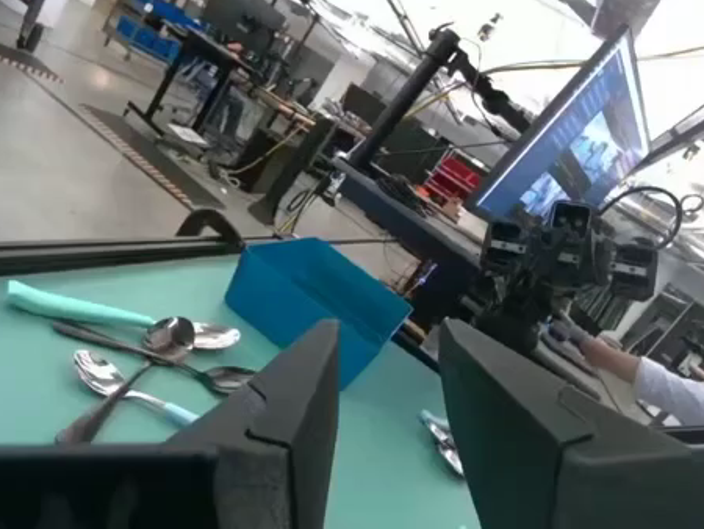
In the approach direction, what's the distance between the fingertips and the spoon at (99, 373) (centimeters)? 20.0 centimeters
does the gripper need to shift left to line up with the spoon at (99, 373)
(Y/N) Y
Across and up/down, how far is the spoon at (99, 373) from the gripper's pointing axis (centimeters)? 18.0 centimeters to the left, 14.1 centimeters down
